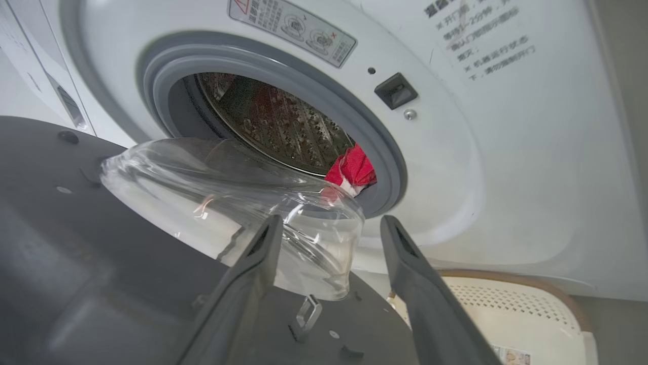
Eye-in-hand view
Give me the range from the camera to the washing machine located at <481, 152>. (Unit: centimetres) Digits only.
17.4
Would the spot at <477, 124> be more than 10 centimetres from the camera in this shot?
Yes
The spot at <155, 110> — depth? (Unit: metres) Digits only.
0.309
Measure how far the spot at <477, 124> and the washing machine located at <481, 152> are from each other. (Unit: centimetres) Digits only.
2.9
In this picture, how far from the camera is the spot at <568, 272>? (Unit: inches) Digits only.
11.0
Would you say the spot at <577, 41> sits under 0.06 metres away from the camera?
No
